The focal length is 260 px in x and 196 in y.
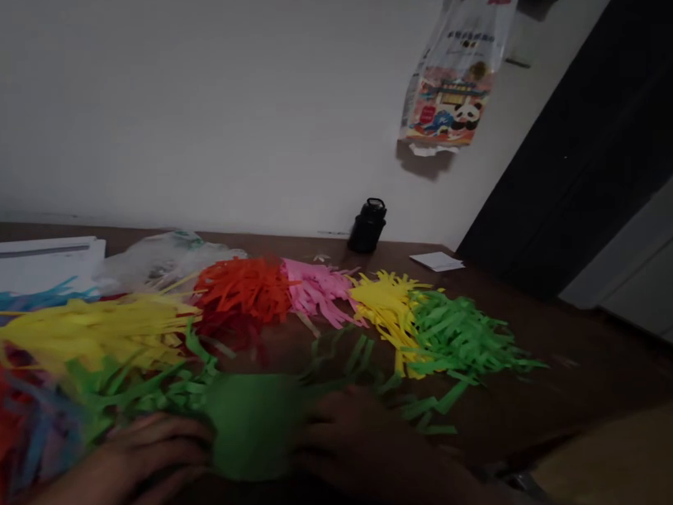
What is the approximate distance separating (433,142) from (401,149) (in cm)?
8.5

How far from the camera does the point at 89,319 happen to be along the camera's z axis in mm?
290

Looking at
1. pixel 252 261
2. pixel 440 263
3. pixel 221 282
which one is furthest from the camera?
pixel 440 263

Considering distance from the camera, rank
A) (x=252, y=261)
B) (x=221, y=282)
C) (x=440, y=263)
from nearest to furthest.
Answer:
(x=221, y=282) < (x=252, y=261) < (x=440, y=263)

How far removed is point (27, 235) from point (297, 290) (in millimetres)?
2567

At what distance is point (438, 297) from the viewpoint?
0.499m

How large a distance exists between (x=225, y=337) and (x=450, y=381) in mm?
334

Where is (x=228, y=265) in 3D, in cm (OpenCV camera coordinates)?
(-20.0, 3.1, 48.6)

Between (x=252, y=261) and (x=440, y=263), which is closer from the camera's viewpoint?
(x=252, y=261)

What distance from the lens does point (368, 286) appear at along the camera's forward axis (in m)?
0.585

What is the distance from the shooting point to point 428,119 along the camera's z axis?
624 millimetres

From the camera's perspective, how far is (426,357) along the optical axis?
0.409 metres

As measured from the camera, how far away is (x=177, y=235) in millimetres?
506

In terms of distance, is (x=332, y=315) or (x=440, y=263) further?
(x=440, y=263)

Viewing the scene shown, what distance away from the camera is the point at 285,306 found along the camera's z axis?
46.3 cm

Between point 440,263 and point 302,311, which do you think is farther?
point 440,263

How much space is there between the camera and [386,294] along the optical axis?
54.8 centimetres

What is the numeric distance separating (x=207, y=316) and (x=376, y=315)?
0.279m

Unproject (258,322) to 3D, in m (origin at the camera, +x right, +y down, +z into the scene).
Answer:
(-0.123, 0.146, 0.420)

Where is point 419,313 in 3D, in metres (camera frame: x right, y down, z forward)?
(0.152, 0.147, 0.488)

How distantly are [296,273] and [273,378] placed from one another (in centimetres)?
23.1

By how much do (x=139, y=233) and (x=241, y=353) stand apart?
0.822m

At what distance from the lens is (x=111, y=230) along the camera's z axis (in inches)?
38.69
